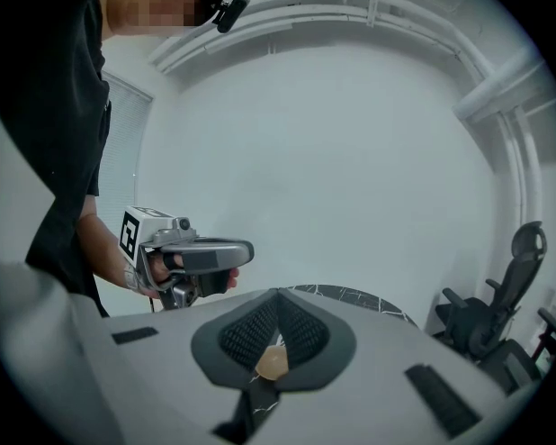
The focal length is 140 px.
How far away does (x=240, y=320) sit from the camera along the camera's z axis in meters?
0.061

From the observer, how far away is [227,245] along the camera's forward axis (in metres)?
0.142

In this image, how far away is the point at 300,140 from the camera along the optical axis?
0.777 metres

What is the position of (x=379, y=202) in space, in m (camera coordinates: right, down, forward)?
(0.608, -0.121, 0.702)

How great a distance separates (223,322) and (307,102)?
3.715 ft

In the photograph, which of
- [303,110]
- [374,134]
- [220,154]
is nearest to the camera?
[374,134]

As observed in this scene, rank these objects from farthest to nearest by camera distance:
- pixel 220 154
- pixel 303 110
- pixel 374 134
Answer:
pixel 220 154, pixel 303 110, pixel 374 134

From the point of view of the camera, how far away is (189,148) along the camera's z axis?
96.3cm

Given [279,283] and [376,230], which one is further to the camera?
[279,283]

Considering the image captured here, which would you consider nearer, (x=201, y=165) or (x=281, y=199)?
(x=281, y=199)

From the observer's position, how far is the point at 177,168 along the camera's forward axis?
997 mm

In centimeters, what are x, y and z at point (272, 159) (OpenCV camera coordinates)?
(-3.7, -40.4, 82.8)

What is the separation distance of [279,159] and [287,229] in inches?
17.50

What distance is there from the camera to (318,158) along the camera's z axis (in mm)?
766

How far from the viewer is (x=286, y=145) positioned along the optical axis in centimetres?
80.0

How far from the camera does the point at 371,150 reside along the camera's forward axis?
68.5 centimetres

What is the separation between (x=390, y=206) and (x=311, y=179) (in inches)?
20.21

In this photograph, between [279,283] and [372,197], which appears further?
[279,283]

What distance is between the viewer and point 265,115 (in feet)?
2.660

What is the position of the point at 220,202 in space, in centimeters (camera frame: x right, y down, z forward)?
(-41.1, -14.6, 92.7)

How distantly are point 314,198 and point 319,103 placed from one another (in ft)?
2.203

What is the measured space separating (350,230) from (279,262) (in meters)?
0.487

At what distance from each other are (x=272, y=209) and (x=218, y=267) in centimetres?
72.6
